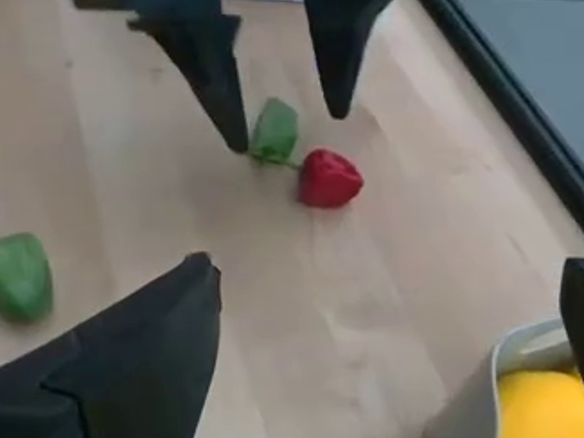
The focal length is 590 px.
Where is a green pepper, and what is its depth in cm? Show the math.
Position in the image: (15, 275)
Opposite edges: (8, 236), (19, 320)
Apparent span = sqrt((19 - 8)^2 + (320 - 236)^2) = 85 px
Real span ≈ 3.5 cm
Depth = focal length * real span / apparent span = 590 * 3.5 / 85 = 24.3 cm
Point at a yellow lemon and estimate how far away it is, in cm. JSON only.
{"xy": [554, 433], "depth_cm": 23.5}
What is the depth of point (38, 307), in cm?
24.2
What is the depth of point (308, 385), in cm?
26.9
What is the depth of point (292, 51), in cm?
42.0
